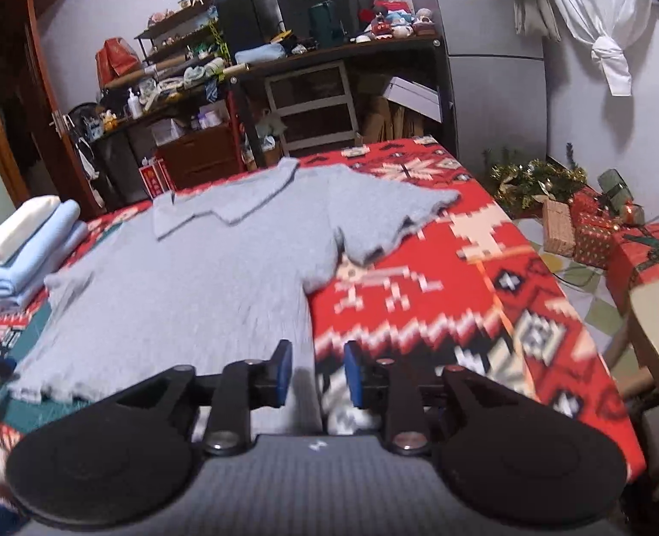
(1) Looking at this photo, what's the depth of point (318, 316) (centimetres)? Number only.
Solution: 23.2
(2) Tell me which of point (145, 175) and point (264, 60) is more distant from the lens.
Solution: point (145, 175)
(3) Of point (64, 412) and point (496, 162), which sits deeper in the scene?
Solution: point (496, 162)
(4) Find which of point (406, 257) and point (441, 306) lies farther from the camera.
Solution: point (406, 257)
